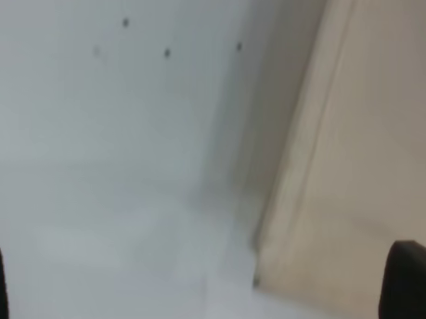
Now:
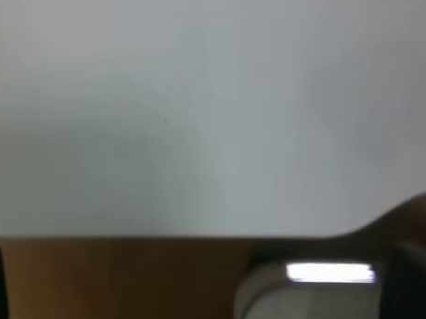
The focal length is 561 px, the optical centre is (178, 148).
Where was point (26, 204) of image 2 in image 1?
out of view
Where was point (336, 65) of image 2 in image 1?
out of view
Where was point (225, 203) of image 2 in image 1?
out of view
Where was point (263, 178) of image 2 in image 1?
out of view
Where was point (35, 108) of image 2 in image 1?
out of view
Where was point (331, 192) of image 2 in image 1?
out of view
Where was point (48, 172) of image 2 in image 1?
out of view
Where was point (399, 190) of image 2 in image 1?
out of view
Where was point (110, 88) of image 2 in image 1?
out of view
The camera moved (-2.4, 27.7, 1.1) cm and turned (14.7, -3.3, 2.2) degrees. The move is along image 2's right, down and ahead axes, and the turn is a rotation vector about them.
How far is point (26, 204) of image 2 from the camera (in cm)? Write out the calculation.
Same point in image 1: out of view, so can't triangulate
Depth ≈ 31.1 cm
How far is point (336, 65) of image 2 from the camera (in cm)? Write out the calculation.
Same point in image 1: out of view, so can't triangulate
Depth ≈ 30.5 cm
